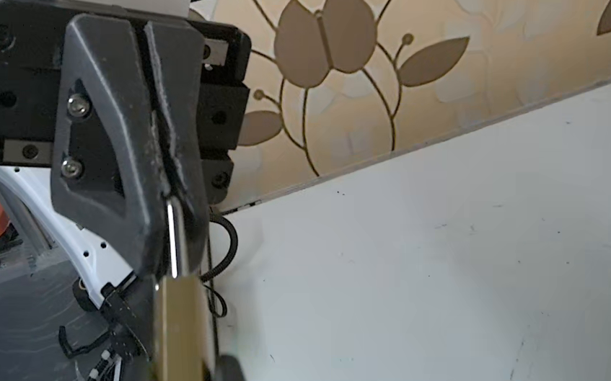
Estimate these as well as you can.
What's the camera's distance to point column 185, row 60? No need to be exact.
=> 15 cm
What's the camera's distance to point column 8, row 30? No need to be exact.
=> 13 cm
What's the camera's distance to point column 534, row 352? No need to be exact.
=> 52 cm
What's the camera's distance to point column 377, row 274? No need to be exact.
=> 62 cm
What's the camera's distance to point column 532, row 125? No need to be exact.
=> 76 cm
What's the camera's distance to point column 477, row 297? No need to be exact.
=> 57 cm
